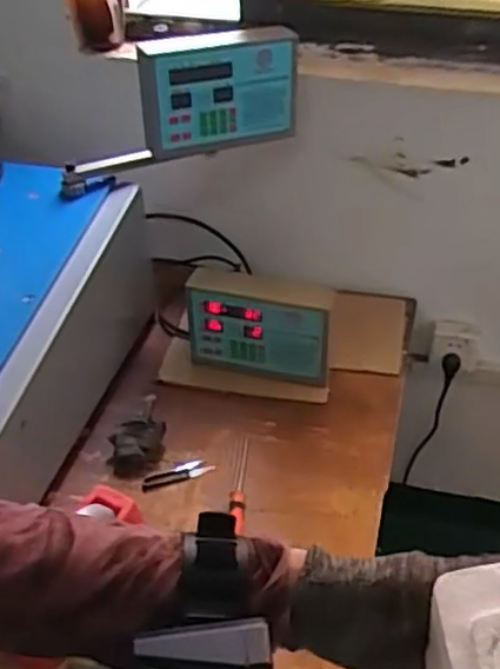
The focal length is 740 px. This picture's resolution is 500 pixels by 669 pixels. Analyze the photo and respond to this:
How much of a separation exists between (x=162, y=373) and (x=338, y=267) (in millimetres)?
385

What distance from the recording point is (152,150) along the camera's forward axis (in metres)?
1.131

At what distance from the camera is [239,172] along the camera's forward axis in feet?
3.950

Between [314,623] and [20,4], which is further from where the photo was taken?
[20,4]

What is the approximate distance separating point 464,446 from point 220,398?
0.612m

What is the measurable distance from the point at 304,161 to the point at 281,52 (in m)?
0.197

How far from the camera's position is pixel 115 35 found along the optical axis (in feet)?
3.905

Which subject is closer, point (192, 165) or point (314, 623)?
point (314, 623)

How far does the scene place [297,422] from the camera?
1.118 m

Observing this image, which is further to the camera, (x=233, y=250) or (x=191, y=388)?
(x=233, y=250)

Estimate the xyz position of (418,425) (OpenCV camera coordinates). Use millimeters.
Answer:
(343, 186, 1493)

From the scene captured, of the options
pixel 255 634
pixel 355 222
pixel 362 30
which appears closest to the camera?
pixel 255 634

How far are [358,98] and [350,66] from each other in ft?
0.191

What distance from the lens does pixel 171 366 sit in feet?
3.919

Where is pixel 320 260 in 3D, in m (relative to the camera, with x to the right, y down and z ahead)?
(0.127, -0.131, 1.344)

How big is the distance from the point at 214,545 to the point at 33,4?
41.53 inches

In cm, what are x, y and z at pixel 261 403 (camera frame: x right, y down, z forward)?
(1.8, 10.7, 114.3)

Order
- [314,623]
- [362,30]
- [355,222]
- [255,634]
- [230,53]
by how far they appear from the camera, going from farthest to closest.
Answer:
[355,222]
[362,30]
[230,53]
[314,623]
[255,634]

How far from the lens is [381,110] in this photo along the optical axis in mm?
1146

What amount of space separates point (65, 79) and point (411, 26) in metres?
0.551

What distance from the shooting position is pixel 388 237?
1.287m

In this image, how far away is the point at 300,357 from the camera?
44.81 inches

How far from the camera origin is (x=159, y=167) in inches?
47.01
